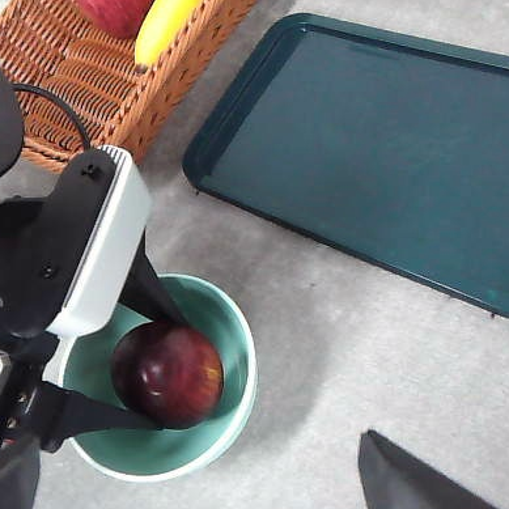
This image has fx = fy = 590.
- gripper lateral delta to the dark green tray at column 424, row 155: 14.4 centimeters to the right.
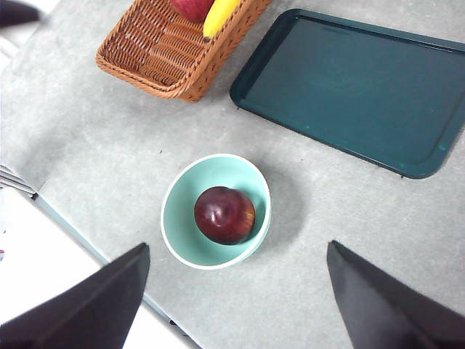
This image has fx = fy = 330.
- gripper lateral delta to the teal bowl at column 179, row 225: 6.5 centimeters to the left.
